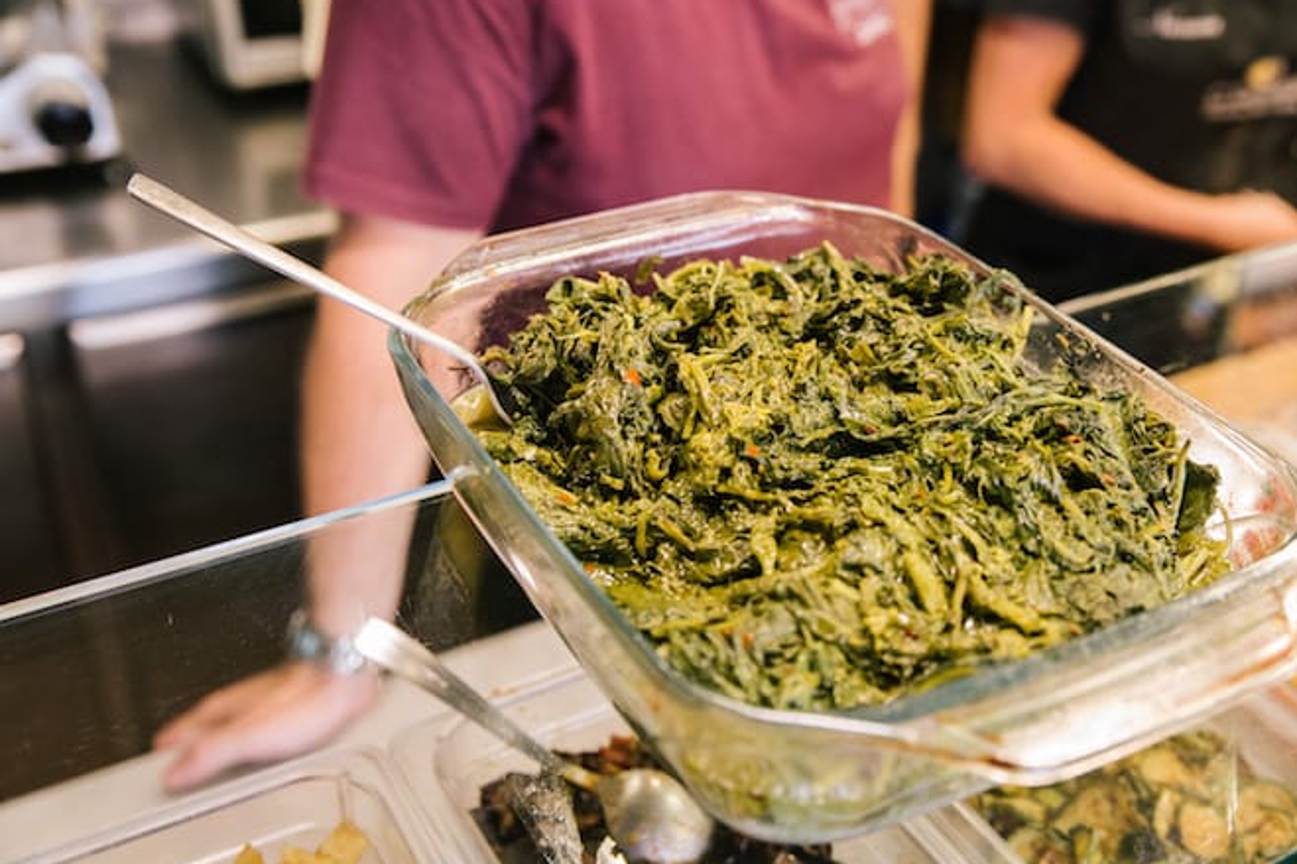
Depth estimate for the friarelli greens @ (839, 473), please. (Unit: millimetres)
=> I'd say 800 mm.
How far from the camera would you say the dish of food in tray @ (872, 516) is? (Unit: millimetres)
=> Roughly 768 mm from the viewpoint.
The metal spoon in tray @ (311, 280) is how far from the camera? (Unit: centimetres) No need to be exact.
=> The depth is 79 cm.
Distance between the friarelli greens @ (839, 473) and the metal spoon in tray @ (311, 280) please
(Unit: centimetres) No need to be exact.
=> About 21 cm apart.
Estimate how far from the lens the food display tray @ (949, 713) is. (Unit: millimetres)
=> Its depth is about 676 mm.
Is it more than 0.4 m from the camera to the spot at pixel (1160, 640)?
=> yes
